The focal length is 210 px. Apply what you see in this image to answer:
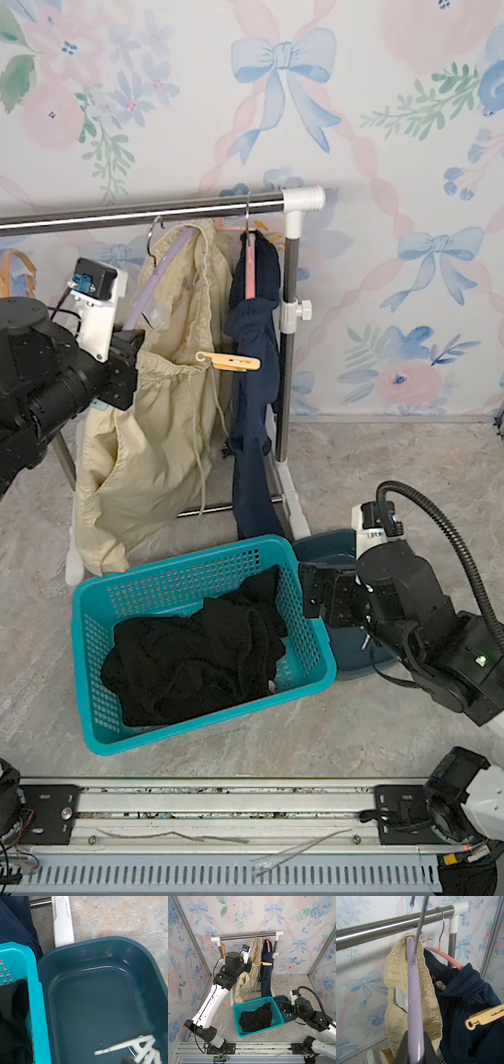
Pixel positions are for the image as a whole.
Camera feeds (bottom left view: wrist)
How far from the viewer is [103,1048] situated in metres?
0.33

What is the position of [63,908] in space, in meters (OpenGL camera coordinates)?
(-0.037, 0.118, -0.365)

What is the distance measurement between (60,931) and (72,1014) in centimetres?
12.7

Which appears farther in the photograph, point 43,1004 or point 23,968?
point 23,968

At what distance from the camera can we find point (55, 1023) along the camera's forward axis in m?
0.34

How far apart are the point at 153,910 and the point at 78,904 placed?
132 millimetres

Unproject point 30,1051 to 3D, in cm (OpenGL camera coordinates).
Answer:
(-7.9, -9.6, -30.7)

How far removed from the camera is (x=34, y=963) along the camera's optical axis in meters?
0.27

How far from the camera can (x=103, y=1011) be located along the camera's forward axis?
1.134 feet

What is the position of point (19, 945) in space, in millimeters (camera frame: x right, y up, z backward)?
(-89, 44, -275)

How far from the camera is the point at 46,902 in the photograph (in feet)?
1.27

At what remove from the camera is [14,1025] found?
0.29 metres

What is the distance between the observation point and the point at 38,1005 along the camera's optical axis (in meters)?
0.25

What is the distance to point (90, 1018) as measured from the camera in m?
0.34

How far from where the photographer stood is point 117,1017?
34.3 centimetres

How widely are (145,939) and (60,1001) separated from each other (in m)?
0.17

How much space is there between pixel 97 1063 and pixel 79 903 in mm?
266

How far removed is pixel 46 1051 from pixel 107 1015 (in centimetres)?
13.2

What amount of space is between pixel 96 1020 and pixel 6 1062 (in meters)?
0.14
